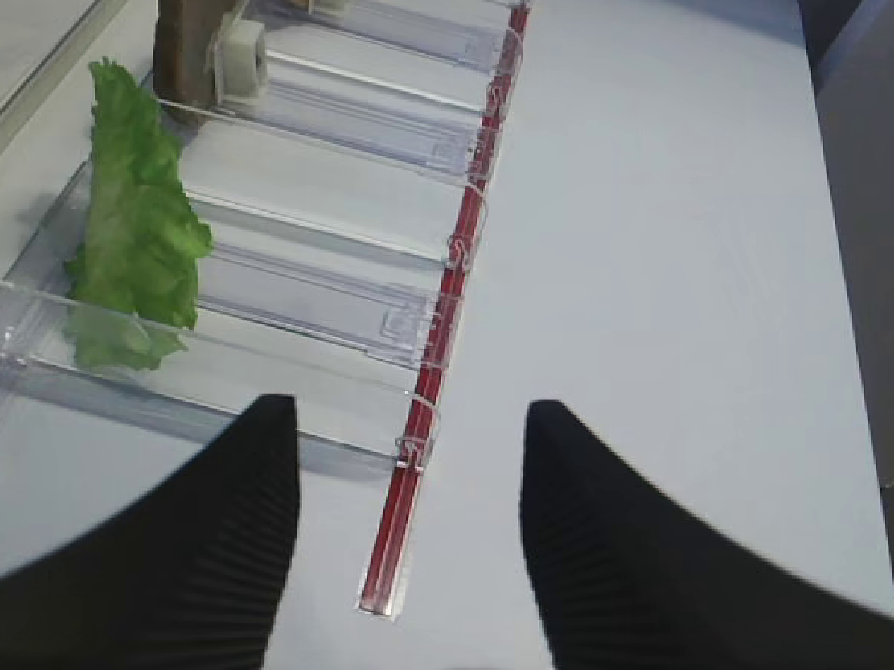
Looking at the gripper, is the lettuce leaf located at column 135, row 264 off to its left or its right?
Pretty sure it's left.
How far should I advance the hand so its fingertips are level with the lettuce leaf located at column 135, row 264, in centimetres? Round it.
15 centimetres in the pointing direction.
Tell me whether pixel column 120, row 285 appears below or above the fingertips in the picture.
Pixel column 120, row 285 appears above the fingertips in the picture.
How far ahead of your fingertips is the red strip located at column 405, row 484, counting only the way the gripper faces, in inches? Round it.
Approx. 5 inches.
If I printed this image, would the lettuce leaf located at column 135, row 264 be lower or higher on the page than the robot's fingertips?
The lettuce leaf located at column 135, row 264 is higher in the image.
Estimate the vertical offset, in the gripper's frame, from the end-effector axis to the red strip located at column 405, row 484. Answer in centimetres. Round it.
The gripper should go 11 centimetres down.
